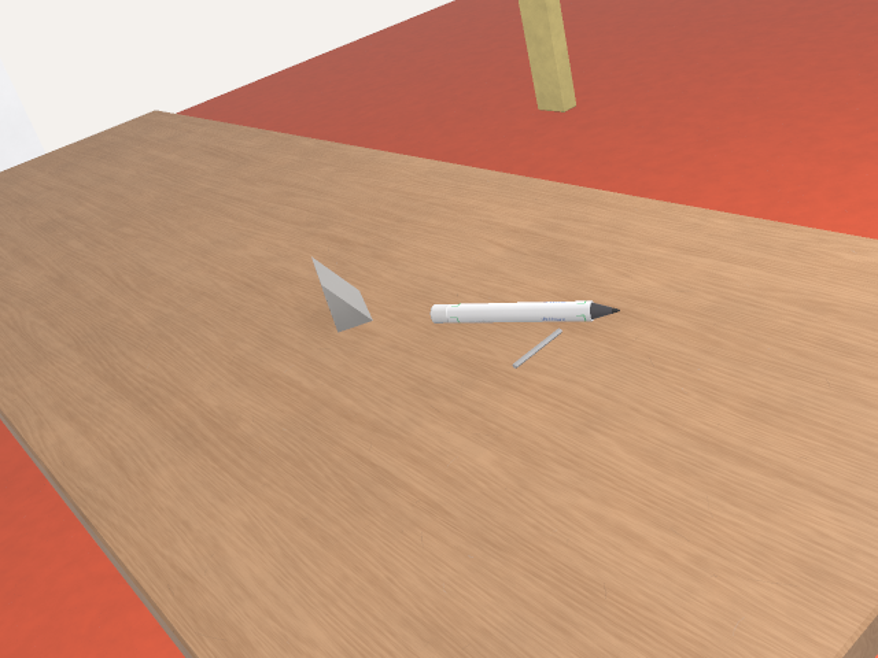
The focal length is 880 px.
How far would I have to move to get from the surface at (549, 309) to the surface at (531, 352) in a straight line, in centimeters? 4.4
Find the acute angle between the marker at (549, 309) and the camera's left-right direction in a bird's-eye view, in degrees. 21
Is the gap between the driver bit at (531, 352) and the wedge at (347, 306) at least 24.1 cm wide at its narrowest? nope
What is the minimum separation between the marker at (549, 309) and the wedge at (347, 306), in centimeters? 5.8
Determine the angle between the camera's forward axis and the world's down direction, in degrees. 61
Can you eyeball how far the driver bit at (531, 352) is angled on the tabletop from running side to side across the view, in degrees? 44
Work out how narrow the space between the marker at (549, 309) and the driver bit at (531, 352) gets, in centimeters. 1.0
